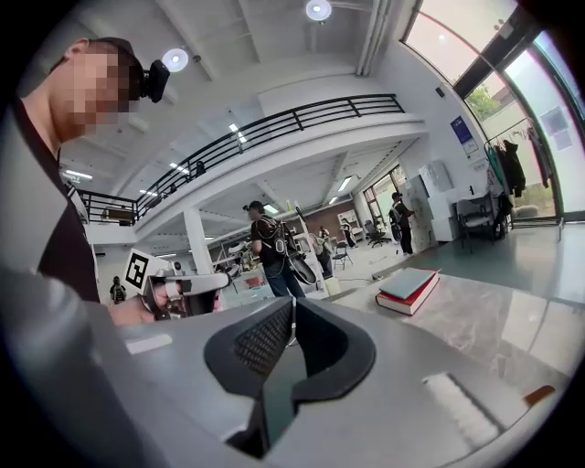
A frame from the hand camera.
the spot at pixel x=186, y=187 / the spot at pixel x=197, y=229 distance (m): 0.85
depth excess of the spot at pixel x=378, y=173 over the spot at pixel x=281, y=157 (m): 2.24
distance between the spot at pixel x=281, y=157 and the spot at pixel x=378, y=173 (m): 4.08
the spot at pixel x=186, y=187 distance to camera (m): 2.19
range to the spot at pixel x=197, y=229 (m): 2.37
